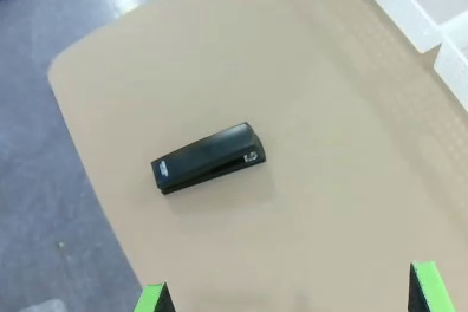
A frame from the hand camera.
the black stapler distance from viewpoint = 426 millimeters
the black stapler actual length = 114 millimeters
